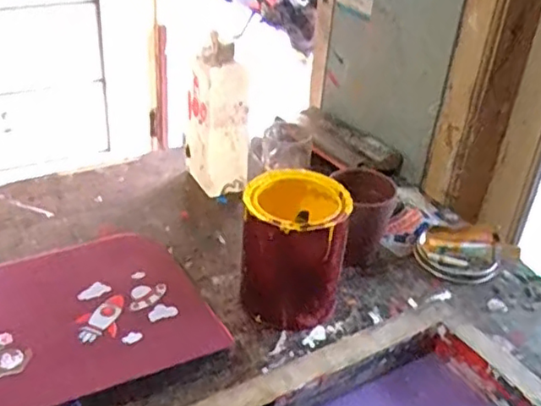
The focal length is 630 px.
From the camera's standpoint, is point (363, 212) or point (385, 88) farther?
point (385, 88)

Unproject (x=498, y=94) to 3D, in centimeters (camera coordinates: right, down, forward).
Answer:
(29.4, -14.0, 82.5)

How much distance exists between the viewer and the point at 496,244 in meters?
0.778

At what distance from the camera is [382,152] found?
0.933 metres

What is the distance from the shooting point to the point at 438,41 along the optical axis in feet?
2.758

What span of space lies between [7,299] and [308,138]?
44.4 centimetres

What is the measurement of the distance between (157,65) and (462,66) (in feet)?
3.936

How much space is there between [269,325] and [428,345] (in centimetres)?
16.5

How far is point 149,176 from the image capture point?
92.8 centimetres

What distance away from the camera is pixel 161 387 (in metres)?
0.591

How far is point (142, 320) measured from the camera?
0.640m

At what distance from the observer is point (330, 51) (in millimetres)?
1031

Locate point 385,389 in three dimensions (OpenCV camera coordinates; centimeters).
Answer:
(11.0, 18.0, 61.2)

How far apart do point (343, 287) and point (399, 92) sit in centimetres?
35.0

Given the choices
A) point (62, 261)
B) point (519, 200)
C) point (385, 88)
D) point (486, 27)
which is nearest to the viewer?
point (62, 261)

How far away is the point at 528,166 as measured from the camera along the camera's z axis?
2.813 ft

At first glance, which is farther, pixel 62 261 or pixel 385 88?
pixel 385 88

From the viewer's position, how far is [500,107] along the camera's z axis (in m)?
0.841

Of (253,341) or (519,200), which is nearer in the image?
(253,341)

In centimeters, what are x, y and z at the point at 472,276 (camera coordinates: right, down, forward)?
(24.3, 8.8, 76.5)

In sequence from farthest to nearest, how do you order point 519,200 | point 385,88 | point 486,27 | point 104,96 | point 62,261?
1. point 104,96
2. point 385,88
3. point 519,200
4. point 486,27
5. point 62,261

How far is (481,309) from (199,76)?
1.474 ft

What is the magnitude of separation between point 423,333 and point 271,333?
0.514ft
